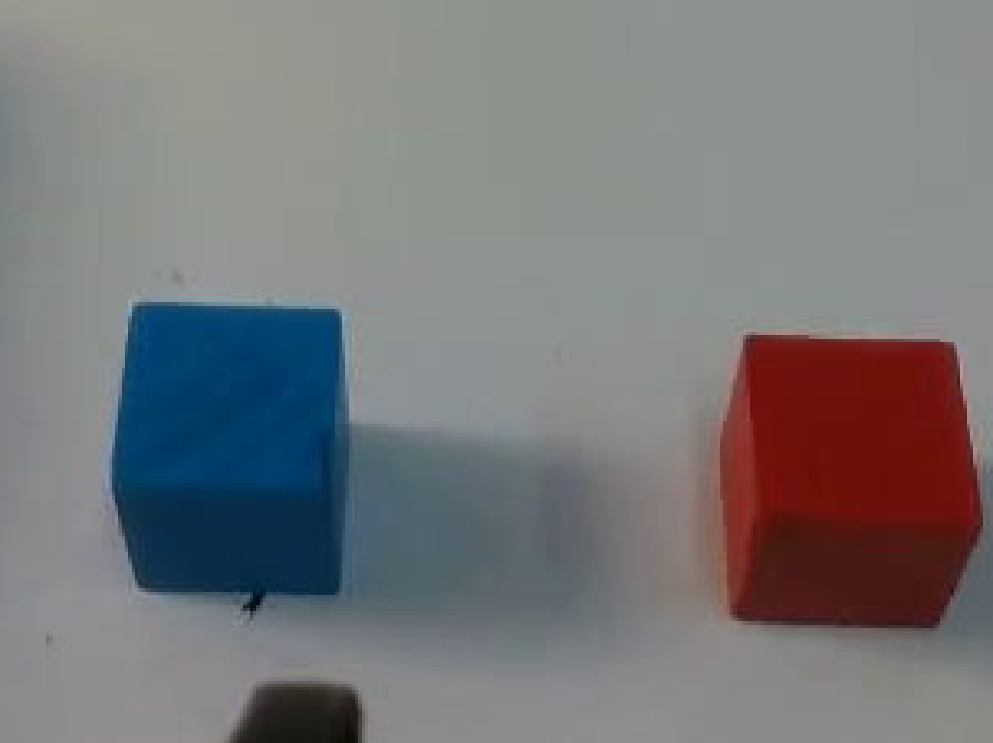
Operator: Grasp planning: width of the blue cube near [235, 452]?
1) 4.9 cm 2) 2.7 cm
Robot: 1
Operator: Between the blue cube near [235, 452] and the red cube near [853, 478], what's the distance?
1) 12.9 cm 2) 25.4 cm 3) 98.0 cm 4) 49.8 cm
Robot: 1
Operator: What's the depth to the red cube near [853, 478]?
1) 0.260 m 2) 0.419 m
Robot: 2
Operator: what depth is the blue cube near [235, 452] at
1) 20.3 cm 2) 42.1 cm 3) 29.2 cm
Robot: 2
